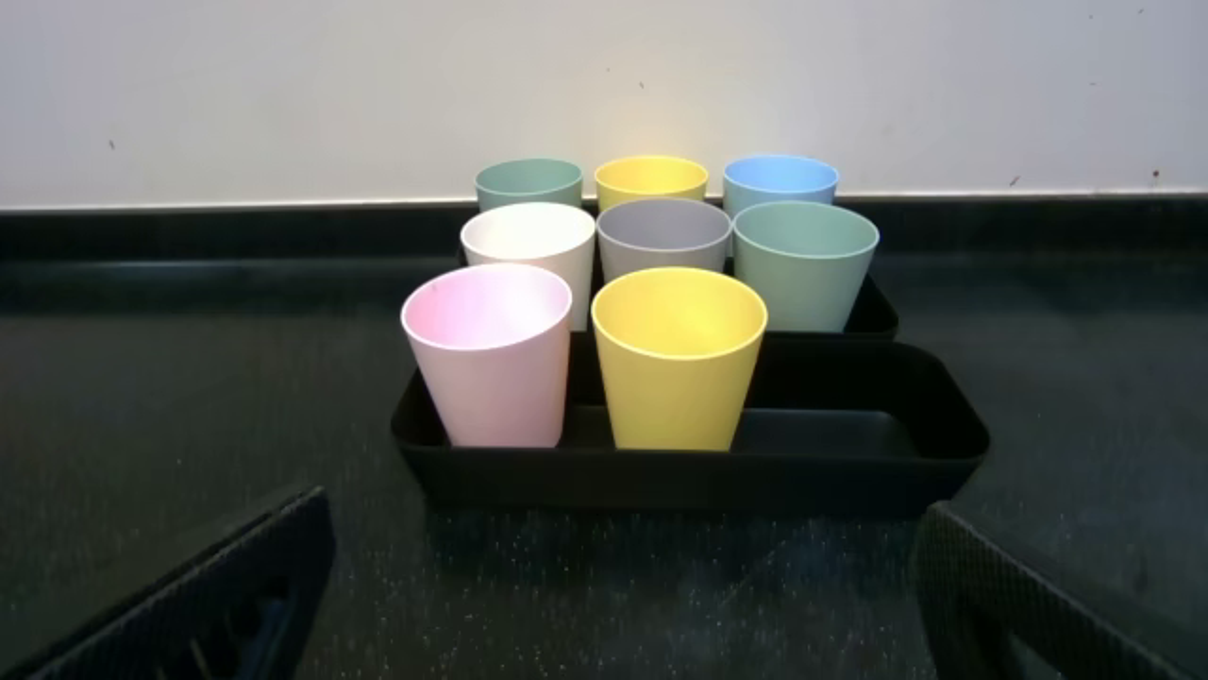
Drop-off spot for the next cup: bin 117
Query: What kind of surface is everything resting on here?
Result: Everything is resting on a dark, speckled countertop against a pale wall.
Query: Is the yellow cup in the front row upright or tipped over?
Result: Upright
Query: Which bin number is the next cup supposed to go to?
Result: Bin 117
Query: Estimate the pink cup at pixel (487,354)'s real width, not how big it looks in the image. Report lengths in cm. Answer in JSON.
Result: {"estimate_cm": 6.6}
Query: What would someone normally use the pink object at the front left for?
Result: Holding drinks
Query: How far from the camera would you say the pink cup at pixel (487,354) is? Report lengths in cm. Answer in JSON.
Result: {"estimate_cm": 24.2}
